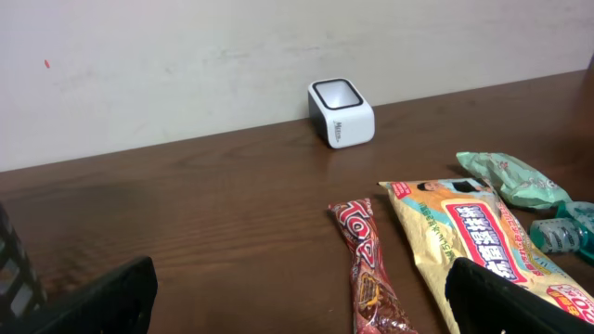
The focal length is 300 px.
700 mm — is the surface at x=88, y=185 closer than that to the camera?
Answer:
Yes
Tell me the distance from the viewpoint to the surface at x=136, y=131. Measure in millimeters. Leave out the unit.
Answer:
569
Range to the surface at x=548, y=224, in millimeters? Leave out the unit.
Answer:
295
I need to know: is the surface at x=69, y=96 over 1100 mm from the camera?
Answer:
No
